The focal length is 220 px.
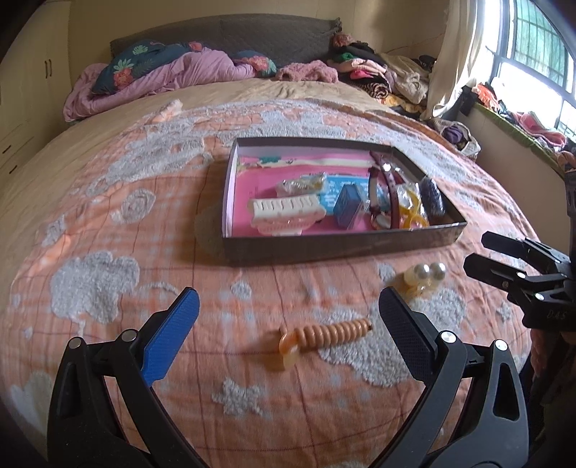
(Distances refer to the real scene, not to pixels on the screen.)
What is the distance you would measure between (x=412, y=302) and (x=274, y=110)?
60.4 cm

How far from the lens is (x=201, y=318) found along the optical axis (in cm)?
16.3

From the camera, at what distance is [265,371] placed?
0.467ft

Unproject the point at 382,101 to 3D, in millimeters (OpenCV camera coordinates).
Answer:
(709, -955, 1349)

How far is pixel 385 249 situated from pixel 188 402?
0.769 feet

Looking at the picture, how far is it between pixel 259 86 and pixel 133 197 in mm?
951

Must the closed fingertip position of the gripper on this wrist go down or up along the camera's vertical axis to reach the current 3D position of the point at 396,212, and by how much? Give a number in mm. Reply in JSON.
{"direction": "up", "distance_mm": 54}

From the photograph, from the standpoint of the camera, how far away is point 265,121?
1.688ft

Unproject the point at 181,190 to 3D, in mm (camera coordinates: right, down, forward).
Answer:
(-145, -53, 279)

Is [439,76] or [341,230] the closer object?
[341,230]

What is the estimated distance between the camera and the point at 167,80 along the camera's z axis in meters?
0.981

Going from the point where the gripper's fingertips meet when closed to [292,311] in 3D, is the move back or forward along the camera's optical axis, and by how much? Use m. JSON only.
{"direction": "forward", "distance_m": 0.048}

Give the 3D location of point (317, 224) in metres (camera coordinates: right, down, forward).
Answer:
(0.034, -0.006, 0.252)

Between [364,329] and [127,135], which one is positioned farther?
[127,135]

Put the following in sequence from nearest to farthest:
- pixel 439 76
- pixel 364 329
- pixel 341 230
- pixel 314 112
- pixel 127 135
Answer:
pixel 364 329, pixel 341 230, pixel 127 135, pixel 314 112, pixel 439 76

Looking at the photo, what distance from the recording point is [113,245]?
0.205 m

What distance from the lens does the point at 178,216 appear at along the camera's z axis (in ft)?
0.812

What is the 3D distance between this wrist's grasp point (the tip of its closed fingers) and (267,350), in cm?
6.5

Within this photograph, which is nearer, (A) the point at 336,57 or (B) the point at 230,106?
(B) the point at 230,106

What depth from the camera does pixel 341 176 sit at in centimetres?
33.0

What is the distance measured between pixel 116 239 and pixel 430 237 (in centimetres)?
37.8

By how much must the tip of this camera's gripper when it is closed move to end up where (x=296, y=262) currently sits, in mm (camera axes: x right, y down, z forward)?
(9, -3, 82)

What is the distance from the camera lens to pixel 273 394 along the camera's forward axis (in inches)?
5.13

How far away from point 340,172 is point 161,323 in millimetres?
327

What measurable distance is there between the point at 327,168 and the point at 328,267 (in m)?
0.193

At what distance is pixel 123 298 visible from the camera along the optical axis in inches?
6.37

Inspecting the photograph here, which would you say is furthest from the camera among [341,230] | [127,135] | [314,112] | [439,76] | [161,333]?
[439,76]
